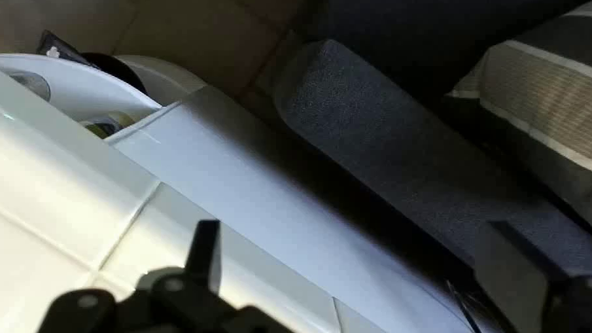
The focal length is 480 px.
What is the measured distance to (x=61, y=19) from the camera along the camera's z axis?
3.079ft

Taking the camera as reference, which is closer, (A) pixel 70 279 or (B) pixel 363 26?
(A) pixel 70 279

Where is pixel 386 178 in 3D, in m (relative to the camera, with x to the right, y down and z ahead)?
(0.102, 0.014, 0.553)

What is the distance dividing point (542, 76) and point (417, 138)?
13.2cm

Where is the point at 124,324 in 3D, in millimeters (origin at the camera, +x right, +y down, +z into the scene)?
(-39, 36, 105)

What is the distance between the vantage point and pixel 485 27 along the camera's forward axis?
623 millimetres

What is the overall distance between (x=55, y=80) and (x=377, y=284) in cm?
46.6

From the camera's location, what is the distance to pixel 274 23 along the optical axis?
0.960 meters

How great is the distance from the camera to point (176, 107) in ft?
2.147

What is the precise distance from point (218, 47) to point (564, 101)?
656 millimetres

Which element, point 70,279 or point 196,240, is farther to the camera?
point 70,279

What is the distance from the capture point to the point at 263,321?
0.093 m

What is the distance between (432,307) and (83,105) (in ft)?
1.645

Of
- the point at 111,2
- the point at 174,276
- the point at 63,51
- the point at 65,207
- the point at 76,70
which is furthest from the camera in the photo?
the point at 111,2

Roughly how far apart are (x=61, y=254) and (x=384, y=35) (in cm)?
48.9

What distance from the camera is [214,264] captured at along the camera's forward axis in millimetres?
135

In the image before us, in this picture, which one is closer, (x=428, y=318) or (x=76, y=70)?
(x=428, y=318)

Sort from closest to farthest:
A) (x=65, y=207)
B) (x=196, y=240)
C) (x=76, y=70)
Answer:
(x=196, y=240) → (x=65, y=207) → (x=76, y=70)

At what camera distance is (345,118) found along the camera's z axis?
543 millimetres

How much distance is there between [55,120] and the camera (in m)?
0.293

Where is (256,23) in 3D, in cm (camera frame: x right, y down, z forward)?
(-8.0, -28.2, 95.8)

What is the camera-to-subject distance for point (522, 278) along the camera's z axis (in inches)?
5.43

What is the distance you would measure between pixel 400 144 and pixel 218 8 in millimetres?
562
